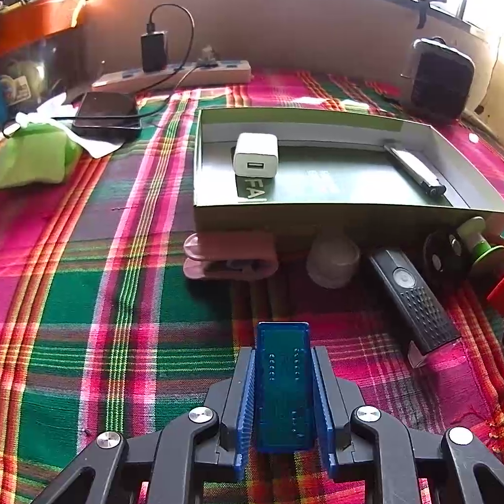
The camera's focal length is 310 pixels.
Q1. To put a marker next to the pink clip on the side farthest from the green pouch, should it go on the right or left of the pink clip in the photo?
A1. right

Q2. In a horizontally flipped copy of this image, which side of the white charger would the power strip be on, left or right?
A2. right

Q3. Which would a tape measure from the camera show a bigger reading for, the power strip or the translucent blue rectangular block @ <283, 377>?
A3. the power strip

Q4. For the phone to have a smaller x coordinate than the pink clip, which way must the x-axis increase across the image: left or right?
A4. right

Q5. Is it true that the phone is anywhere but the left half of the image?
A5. no

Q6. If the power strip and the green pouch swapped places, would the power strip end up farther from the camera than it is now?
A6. no

